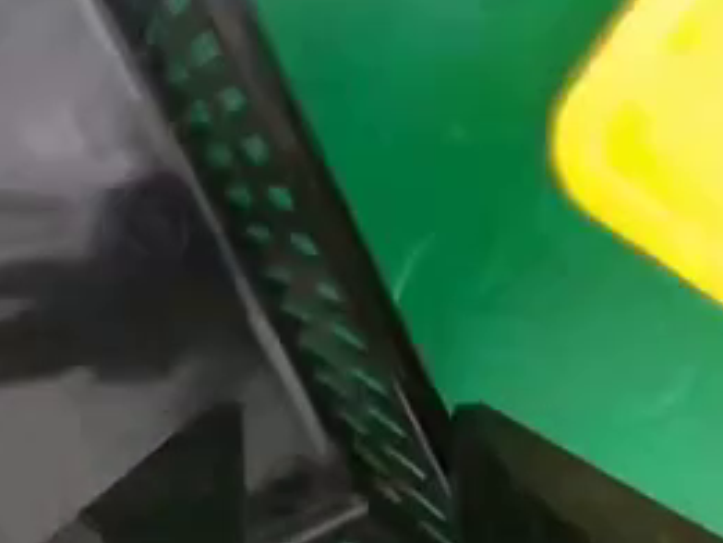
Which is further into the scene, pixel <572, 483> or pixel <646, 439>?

Pixel <646, 439>.

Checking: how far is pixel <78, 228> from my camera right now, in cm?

~14.8 cm.

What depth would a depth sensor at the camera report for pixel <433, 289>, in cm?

~16.0 cm.

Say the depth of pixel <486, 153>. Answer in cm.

~15.5 cm.

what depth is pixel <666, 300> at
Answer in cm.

~16.3 cm.

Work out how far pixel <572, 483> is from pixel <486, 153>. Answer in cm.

~8.1 cm.

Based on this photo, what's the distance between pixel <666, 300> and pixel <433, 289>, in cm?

~4.1 cm.

